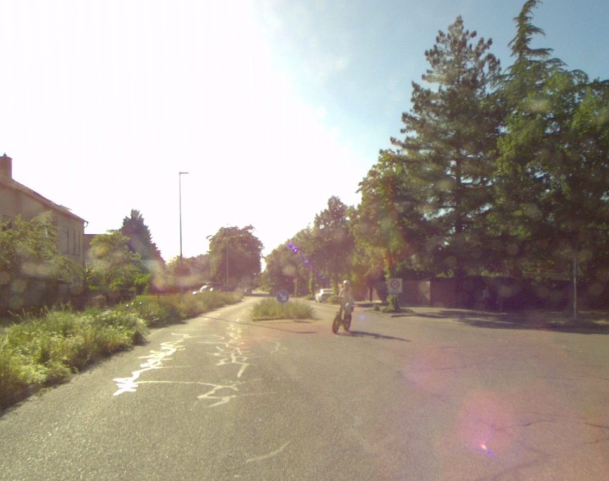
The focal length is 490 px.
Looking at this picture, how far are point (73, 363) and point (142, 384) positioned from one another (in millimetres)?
1882

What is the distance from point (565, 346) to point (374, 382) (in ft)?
25.4

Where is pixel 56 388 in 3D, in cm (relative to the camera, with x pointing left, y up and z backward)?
(402, -245, -819)

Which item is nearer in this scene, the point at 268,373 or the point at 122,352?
the point at 268,373

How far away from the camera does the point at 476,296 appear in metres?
31.2

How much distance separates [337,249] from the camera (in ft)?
154

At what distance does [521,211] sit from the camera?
2390cm

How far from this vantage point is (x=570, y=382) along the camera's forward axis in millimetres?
7876

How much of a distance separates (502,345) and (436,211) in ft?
64.2

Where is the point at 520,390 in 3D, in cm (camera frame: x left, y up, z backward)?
(-343, -236, -737)

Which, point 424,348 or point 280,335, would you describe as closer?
point 424,348

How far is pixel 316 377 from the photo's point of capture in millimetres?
8675

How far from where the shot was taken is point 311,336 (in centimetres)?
1541

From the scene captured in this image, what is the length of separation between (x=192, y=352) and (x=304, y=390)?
5536 millimetres

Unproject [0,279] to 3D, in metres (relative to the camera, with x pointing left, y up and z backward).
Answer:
(13.20, -1.81, -22.55)

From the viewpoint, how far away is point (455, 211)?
109 feet

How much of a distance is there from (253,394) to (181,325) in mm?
14765

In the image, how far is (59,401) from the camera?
7376 millimetres

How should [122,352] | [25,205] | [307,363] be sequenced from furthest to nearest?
[25,205]
[122,352]
[307,363]

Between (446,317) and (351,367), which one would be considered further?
(446,317)

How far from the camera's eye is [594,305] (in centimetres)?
3699

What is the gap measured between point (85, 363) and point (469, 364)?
7.88 meters

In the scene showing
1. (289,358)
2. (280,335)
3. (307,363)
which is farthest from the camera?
(280,335)
